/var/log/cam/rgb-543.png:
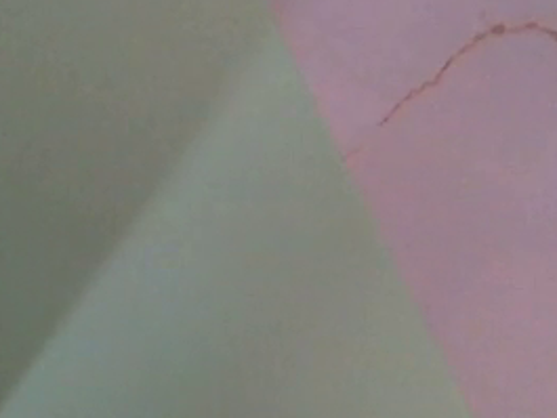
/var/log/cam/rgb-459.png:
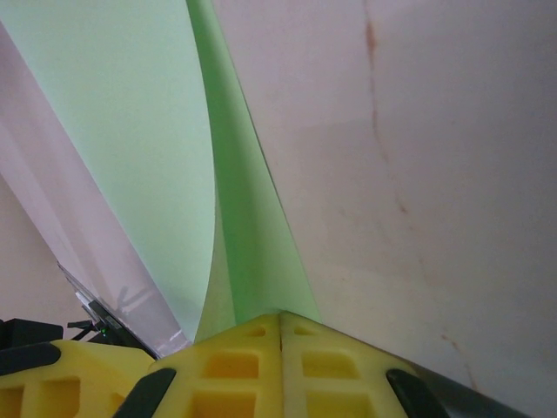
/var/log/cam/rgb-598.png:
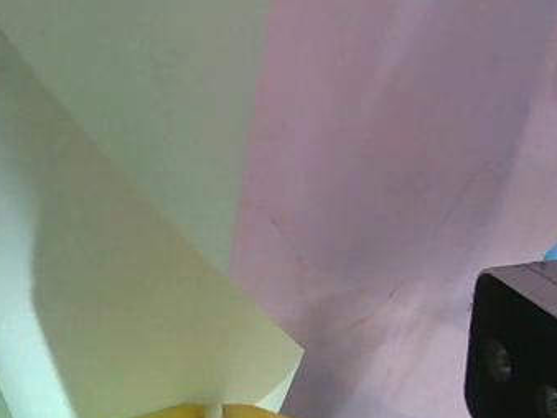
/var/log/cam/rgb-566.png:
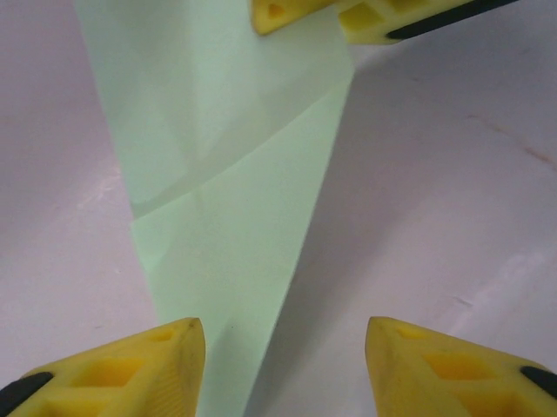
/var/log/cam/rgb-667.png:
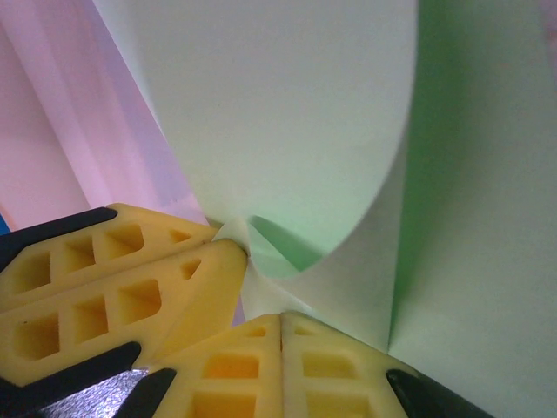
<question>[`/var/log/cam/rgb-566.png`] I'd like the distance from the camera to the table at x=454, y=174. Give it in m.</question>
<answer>It's roughly 0.125 meters from the lens.</answer>
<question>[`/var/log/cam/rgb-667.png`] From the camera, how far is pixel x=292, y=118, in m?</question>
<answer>Approximately 0.065 meters.</answer>
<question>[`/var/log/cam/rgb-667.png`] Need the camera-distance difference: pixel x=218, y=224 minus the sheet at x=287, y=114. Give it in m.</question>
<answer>Estimated 0.038 meters.</answer>
